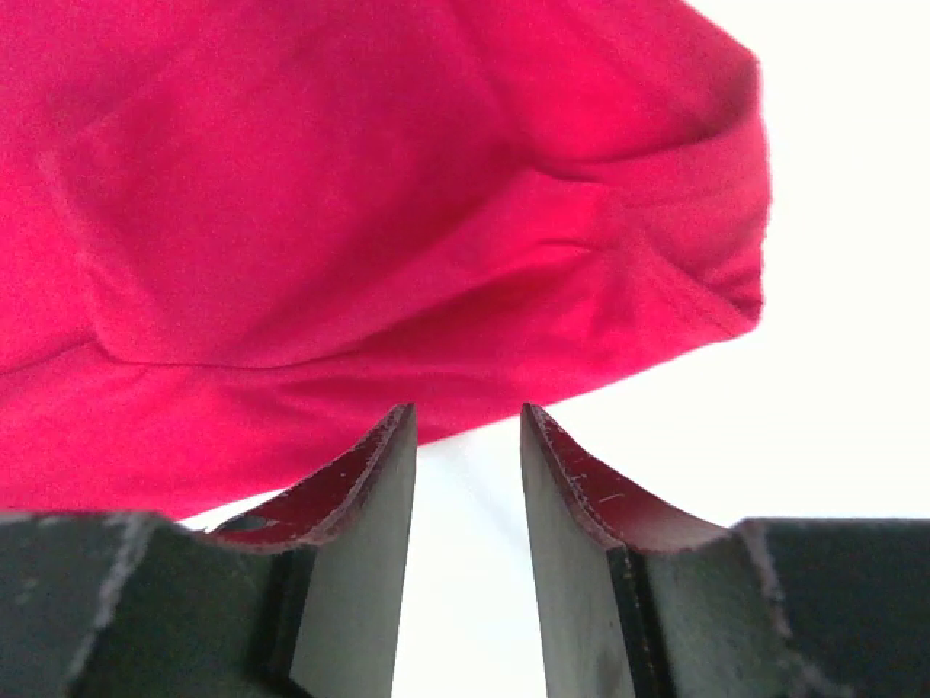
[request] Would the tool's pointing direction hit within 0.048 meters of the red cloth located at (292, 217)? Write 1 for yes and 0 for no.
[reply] 0
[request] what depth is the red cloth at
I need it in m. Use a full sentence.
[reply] Seen from the camera, the red cloth lies at a depth of 0.196 meters.
